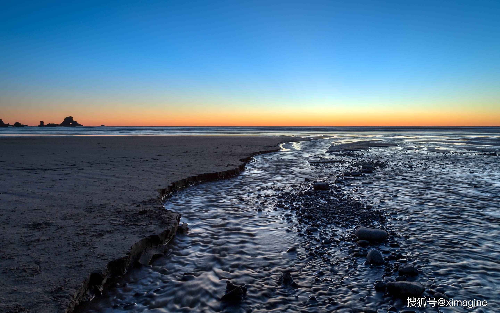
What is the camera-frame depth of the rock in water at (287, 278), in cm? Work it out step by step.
Edge pixels: (280, 284), (290, 274)
Physical size across the line of sight: about 20.4 cm
Apparent size = sqrt((290 - 280)^2 + (284 - 274)^2) = 14 px
Focal length: about 250 px
Distance from the camera = focal length * physical size / apparent size = 250 * 20.4 / 14 = 364.3 cm
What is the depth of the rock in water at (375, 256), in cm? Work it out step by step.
Edge pixels: (366, 258), (383, 258)
Physical size across the line of sight: about 27.2 cm
Apparent size = 383 - 366 = 17 px
Distance from the camera = focal length * physical size / apparent size = 250 * 27.2 / 17 = 400.0 cm
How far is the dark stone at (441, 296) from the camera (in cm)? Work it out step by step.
Edge pixels: (433, 295), (448, 297)
Physical size across the line of sight: about 18.9 cm
Apparent size = sqrt((448 - 433)^2 + (297 - 295)^2) = 15 px
Distance from the camera = focal length * physical size / apparent size = 250 * 18.9 / 15 = 315.0 cm
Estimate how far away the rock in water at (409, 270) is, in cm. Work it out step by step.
Edge pixels: (398, 270), (418, 270)
Physical size across the line of sight: about 28.8 cm
Apparent size = 418 - 398 = 20 px
Distance from the camera = focal length * physical size / apparent size = 250 * 28.8 / 20 = 360.0 cm
